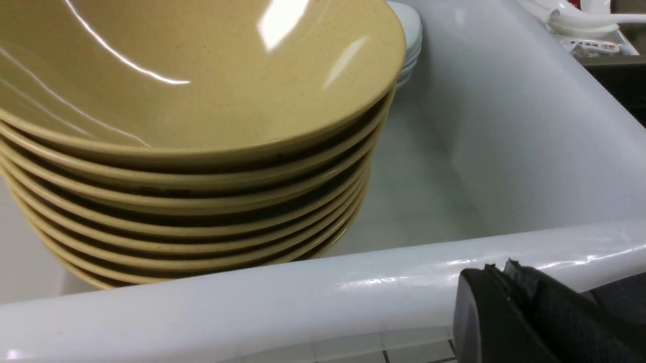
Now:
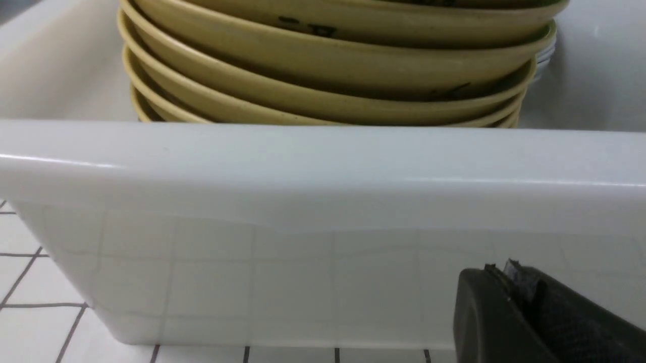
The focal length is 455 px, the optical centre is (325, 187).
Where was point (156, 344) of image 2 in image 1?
out of view
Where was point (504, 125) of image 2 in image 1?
[351, 197]
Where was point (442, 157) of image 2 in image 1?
[282, 295]
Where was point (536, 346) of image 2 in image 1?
on the gripper
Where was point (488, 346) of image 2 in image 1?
on the gripper
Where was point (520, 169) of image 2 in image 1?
[335, 297]
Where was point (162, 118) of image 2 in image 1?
[60, 241]
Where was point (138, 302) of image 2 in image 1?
out of view
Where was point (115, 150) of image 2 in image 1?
[30, 336]
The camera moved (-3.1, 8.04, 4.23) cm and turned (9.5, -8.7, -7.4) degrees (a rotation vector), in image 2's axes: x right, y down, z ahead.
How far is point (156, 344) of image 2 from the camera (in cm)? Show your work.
Same point in image 1: out of view, so can't triangulate
Depth by eye ≈ 24.1 cm
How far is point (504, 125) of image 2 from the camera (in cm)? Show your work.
Same point in image 1: (351, 197)
Lens distortion: small
With the camera's turn undone = (351, 197) rotated by (-9.5, 8.7, 7.4) degrees = (416, 282)
Parallax in y = 282 − 125 = 157 px
Pixels from centre = 282 − 187 = 95 px
Depth = (focal length × move down − pixels from centre × move ahead) / parallax = (455 × 8.04 − 95 × 4.23) / 157 = (3658.2 − 401.85) / 157 = 3256.35 / 157 = 20.7 cm
